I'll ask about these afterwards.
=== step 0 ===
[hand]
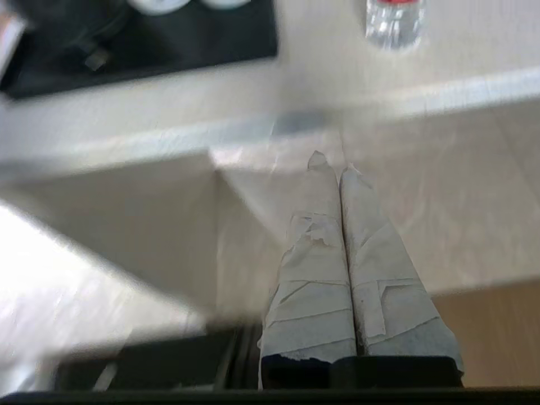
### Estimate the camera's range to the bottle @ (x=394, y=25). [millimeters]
385 mm.

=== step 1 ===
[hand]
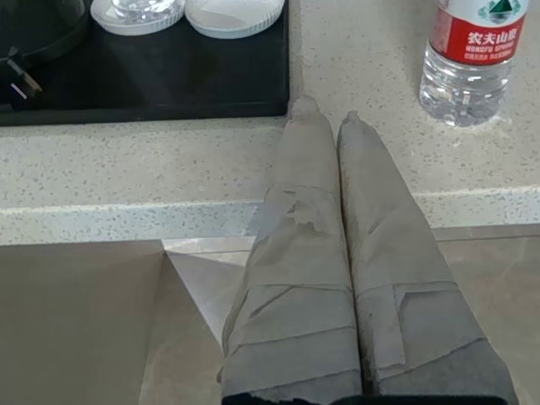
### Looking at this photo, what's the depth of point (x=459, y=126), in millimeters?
379 mm.

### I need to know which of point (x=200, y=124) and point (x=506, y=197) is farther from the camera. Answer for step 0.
Point (x=506, y=197).

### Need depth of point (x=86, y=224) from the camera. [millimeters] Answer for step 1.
352 mm.

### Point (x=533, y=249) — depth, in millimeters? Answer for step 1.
1245 mm.

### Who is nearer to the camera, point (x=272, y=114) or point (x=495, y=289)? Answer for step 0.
Point (x=272, y=114).

